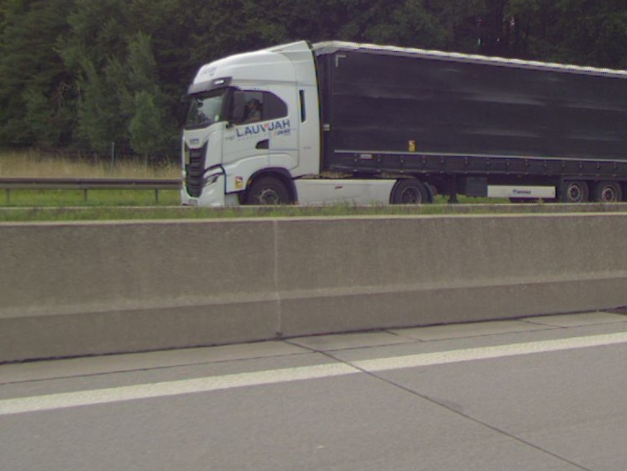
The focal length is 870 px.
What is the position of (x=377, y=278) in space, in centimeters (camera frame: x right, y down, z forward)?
(60, 37, 803)

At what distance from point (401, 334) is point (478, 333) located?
25.7 inches

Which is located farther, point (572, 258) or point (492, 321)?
point (572, 258)

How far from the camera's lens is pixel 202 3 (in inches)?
3025

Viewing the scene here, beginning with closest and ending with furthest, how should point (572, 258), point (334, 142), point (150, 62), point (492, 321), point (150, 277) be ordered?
point (150, 277) < point (492, 321) < point (572, 258) < point (334, 142) < point (150, 62)

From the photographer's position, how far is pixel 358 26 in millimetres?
68884

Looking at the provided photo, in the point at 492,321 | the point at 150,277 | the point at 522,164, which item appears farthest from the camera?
the point at 522,164

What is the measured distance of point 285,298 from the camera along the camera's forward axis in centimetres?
753

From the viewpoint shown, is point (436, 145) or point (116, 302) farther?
point (436, 145)

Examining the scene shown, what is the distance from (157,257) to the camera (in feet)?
23.4

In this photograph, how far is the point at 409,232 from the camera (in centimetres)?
819

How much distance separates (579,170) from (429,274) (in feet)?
57.7

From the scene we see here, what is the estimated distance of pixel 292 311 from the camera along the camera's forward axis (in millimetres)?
7582

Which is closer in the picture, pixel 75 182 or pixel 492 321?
pixel 492 321

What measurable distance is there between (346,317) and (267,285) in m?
0.82

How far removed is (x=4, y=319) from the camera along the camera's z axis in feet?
21.6

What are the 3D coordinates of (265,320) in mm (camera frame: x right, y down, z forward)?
(-400, 685, 7484)

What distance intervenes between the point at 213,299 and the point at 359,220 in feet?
5.11

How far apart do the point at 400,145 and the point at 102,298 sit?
15.0 m

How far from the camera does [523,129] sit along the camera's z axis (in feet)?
75.5

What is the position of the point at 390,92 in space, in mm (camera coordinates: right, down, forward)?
(1909, -3377, 21026)

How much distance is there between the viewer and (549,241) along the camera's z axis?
896 centimetres

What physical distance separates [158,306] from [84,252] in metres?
0.71
